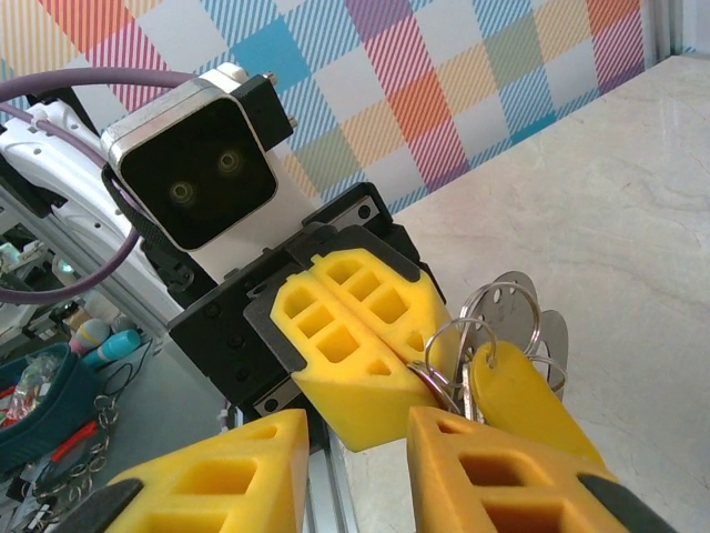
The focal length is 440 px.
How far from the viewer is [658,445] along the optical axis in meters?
0.33

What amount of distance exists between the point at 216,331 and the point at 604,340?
1.255 feet

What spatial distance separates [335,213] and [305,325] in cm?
6.6

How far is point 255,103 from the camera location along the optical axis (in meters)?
0.14

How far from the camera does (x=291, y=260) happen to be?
165 millimetres

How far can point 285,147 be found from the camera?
0.70m

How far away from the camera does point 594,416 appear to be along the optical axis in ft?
1.19

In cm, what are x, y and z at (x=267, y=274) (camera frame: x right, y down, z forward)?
(-3.1, 0.3, 16.5)

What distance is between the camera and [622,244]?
47.7 centimetres

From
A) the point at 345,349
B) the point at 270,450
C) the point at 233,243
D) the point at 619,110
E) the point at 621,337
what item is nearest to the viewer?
the point at 270,450

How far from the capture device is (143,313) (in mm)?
774

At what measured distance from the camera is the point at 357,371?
0.379ft

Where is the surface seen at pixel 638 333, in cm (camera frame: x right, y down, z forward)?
(26.5, 6.0, 39.7)

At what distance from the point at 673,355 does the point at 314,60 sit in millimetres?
576

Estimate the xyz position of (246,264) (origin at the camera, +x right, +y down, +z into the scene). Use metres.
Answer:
(-0.043, -0.001, 0.182)

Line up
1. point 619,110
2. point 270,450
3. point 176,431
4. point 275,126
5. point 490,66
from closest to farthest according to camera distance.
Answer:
point 270,450, point 275,126, point 176,431, point 619,110, point 490,66

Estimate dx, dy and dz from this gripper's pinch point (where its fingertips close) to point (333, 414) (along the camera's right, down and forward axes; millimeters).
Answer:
(-6, 5, 27)

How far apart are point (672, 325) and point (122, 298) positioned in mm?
773

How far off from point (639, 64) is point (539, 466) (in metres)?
0.94

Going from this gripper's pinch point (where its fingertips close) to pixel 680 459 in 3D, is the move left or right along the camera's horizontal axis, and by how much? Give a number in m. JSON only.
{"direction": "right", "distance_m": 0.240}

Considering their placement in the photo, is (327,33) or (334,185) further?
(334,185)

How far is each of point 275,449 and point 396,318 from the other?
0.07 metres

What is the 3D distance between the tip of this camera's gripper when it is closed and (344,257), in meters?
0.07

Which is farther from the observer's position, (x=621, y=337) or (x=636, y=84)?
(x=636, y=84)

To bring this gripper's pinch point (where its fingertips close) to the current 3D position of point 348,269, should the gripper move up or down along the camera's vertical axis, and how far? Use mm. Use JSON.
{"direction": "up", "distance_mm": 35}

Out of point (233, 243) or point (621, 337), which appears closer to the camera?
point (233, 243)

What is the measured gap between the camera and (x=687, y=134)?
55.4cm
